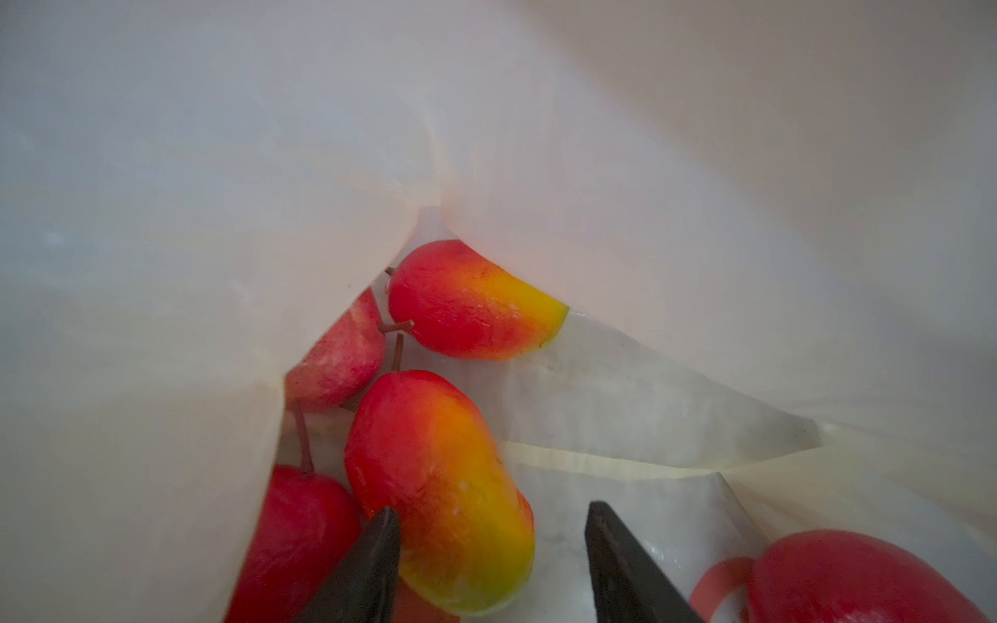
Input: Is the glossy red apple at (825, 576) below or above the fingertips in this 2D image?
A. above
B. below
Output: B.
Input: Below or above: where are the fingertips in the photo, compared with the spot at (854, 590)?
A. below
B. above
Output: B.
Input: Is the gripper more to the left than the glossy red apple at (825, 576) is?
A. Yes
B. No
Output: A.
